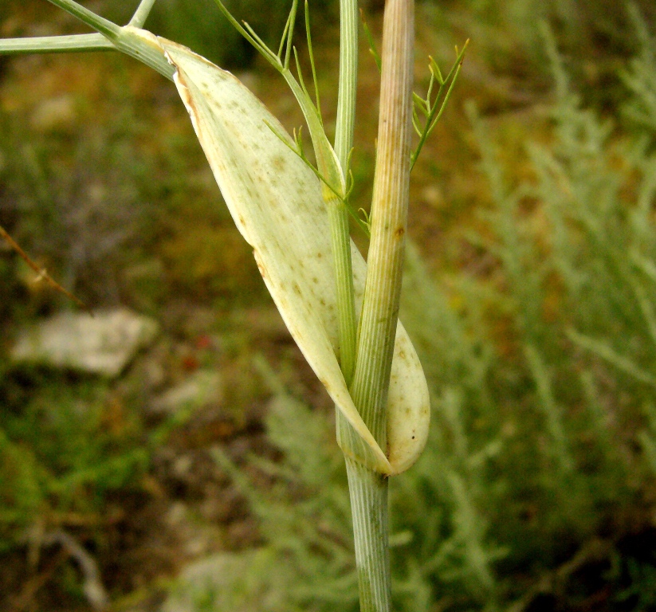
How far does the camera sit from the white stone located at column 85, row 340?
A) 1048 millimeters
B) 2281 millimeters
A) 1048 millimeters
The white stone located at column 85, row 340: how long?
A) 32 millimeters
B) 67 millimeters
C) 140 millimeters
C) 140 millimeters
